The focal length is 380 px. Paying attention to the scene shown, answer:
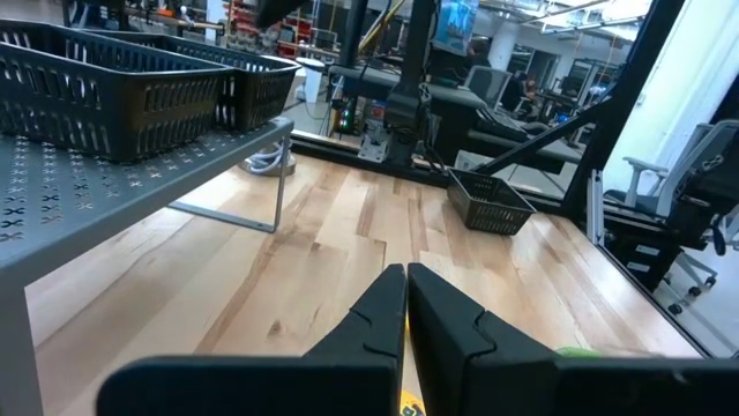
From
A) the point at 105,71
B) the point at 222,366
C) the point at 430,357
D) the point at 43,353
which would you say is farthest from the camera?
the point at 43,353

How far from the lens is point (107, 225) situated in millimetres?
173

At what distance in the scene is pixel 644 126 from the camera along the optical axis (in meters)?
2.805

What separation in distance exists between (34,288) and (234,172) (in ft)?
1.081

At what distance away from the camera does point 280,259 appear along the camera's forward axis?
40.8 centimetres

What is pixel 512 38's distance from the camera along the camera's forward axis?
3271 millimetres

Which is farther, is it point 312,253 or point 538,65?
point 538,65

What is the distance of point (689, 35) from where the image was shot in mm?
2610

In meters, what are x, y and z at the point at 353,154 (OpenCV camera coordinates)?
(-0.039, -0.121, 0.782)

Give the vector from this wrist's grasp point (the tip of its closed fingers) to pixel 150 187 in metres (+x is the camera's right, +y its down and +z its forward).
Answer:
(-0.132, -0.032, 0.095)

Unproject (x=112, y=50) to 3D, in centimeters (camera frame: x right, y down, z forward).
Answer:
(-22.4, -13.9, 31.8)

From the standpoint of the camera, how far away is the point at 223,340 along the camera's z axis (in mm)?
293

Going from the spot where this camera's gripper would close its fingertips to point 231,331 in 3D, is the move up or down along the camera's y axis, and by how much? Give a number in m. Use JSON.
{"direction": "down", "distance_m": 0.078}

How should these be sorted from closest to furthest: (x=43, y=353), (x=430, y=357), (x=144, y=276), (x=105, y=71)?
(x=430, y=357) → (x=105, y=71) → (x=43, y=353) → (x=144, y=276)

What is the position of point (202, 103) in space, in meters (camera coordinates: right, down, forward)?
(-0.126, -0.081, 0.276)

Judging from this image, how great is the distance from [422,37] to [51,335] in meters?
0.629

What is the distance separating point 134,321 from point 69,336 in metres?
0.040

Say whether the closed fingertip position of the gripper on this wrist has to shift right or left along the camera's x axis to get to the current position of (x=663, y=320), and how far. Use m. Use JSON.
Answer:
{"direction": "right", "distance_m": 0.354}

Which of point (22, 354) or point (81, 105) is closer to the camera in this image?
point (22, 354)

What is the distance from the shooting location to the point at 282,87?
0.365 m

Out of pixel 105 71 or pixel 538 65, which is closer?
pixel 105 71

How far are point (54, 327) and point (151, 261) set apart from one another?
0.098 metres

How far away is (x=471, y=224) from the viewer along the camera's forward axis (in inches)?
23.32

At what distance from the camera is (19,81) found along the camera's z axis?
0.681 feet

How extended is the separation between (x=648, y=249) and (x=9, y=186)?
3.160ft

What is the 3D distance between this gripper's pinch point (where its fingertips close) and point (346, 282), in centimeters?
29.4

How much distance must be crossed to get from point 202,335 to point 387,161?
538 mm
